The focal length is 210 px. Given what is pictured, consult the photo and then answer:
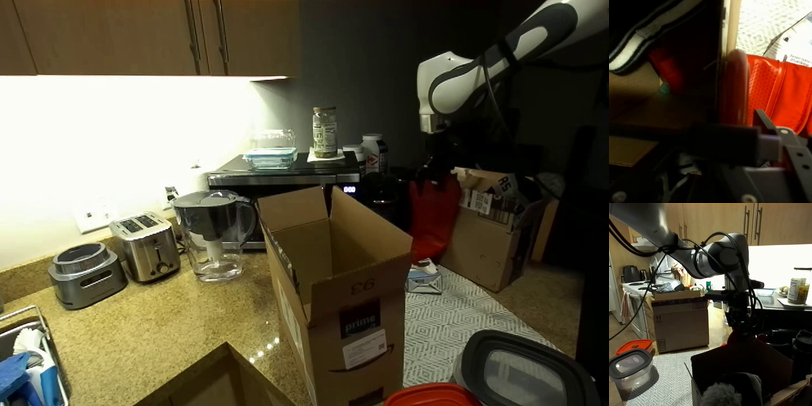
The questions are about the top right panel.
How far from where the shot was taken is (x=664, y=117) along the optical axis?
30.6cm

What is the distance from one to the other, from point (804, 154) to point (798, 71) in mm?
249

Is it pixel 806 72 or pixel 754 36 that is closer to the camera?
pixel 806 72

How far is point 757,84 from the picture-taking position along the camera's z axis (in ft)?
1.08

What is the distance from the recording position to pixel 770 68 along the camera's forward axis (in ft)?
1.06

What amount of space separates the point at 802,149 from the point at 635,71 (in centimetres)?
30.4

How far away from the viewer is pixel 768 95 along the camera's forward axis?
332 millimetres

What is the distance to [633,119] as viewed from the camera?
29.3cm

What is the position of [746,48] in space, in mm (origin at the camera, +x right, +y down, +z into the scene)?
(69, -100, 399)

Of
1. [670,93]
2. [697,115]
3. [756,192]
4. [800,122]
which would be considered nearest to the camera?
[756,192]

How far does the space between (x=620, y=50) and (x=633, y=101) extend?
0.13 meters

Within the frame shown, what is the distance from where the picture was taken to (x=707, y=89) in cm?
39.3

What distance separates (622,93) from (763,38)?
267 mm

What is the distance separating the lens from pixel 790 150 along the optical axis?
10.4 centimetres

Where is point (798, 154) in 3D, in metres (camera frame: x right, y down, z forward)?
(0.041, 0.025, 0.101)

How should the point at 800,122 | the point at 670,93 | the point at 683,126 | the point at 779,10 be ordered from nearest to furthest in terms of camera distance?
the point at 683,126 < the point at 800,122 < the point at 779,10 < the point at 670,93

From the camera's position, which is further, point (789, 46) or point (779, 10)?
point (779, 10)

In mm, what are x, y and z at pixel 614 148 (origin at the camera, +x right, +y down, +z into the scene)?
(-102, 50, 214)

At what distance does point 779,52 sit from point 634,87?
0.812ft

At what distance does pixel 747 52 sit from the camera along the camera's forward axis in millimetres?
400

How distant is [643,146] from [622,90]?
0.429 feet

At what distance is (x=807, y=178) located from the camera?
0.08 metres

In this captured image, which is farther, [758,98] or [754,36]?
[754,36]
